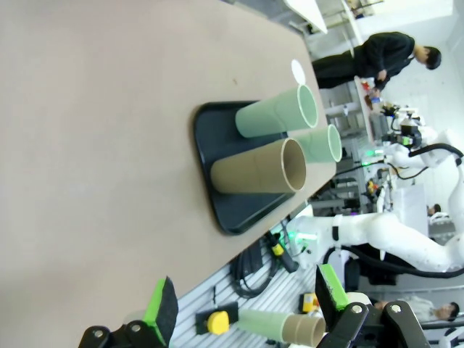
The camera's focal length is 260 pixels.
> Is the tan cup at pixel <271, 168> too wide for fingers limited to a 1.5 in opening? True or false?
true
> Where the tan cup at pixel <271, 168> currently is, that's where the tray at pixel <218, 138> should go; what's the move in the camera's left/right, up/down and forward/back directions? Use inches.
3.3 right, then 2.5 down, then 5.0 back
